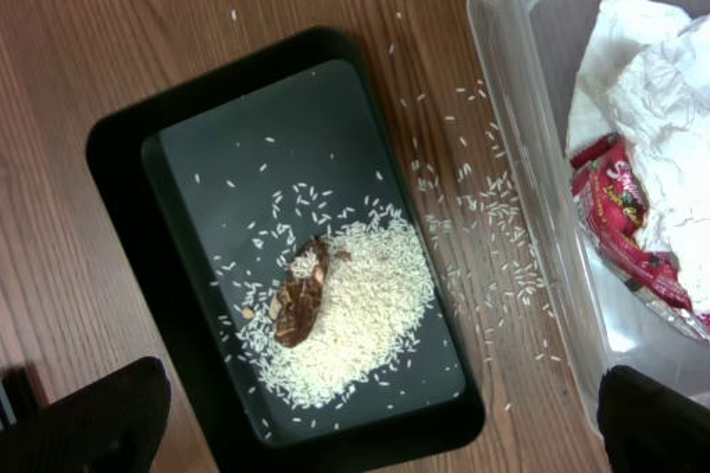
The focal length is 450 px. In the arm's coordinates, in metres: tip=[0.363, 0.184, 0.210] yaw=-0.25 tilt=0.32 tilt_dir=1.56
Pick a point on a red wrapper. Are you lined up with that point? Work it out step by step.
Red wrapper: pixel (605, 188)
Going straight down, the gripper lands at: (410, 229)
Error right in the picture ≈ 0.115 m
Error up in the picture ≈ 0.031 m
Picture right, in the arm's axes = (cos(yaw), sin(yaw)) = (cos(-0.25), sin(-0.25)) = (0.969, -0.247)
Picture up, in the arm's axes = (-sin(yaw), cos(yaw)) = (0.247, 0.969)
Move = error right × picture right + error up × picture up = 0.115 × (0.969, -0.247) + 0.031 × (0.247, 0.969) = (0.119, 0.002) m
Target = tip + move = (0.363, 0.184) + (0.119, 0.002) = (0.482, 0.186) m
Distance to move = √(0.119² + 0.002²) = 0.119 m
Lined up (within 0.02 m)? 0.119 ≥ 0.02, so no
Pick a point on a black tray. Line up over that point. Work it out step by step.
Black tray: pixel (179, 227)
Going straight down, the gripper lands at: (410, 229)
Error right in the picture ≈ -0.165 m
Error up in the picture ≈ -0.003 m
Picture right, in the arm's axes = (cos(yaw), sin(yaw)) = (cos(-0.25), sin(-0.25)) = (0.969, -0.247)
Picture up, in the arm's axes = (-sin(yaw), cos(yaw)) = (0.247, 0.969)
Move = error right × picture right + error up × picture up = -0.165 × (0.969, -0.247) + (-0.003) × (0.247, 0.969) = (-0.161, 0.038) m
Target = tip + move = (0.363, 0.184) + (-0.161, 0.038) = (0.202, 0.222) m
Distance to move = √((-0.161)² + 0.038²) = 0.165 m
Lined up to begin with (within 0.02 m)? 0.165 ≥ 0.02, so no
